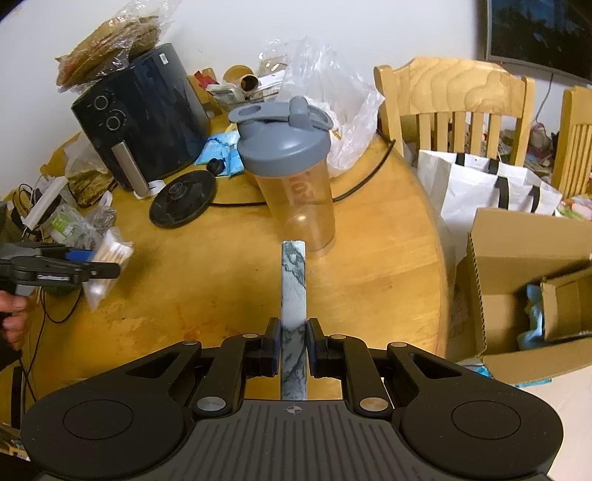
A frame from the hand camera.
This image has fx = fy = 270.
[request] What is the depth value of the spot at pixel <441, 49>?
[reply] approx. 64.7 cm
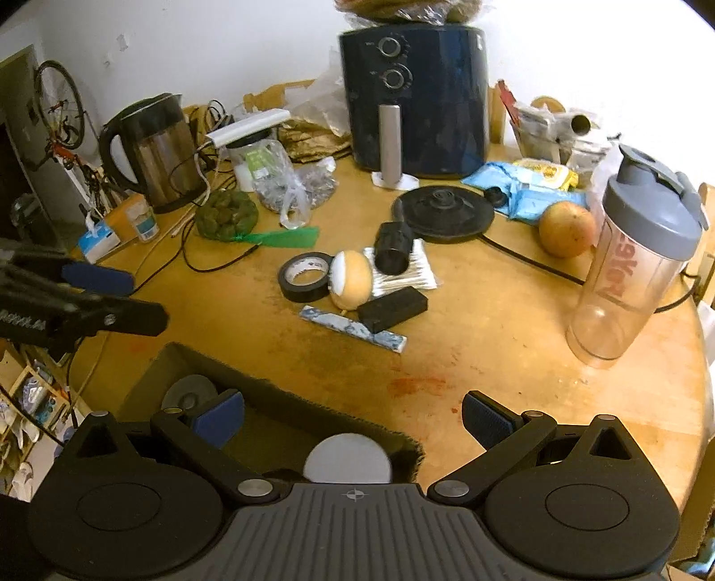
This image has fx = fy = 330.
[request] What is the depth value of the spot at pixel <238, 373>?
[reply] approx. 24.1 cm
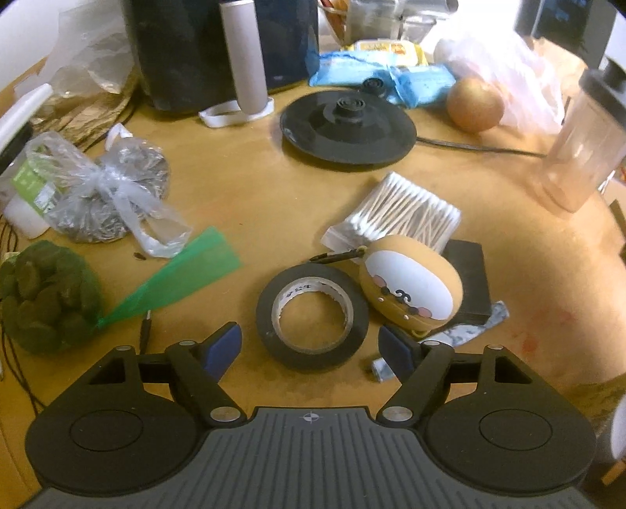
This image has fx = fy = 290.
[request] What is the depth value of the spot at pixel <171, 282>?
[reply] approx. 20.7 cm
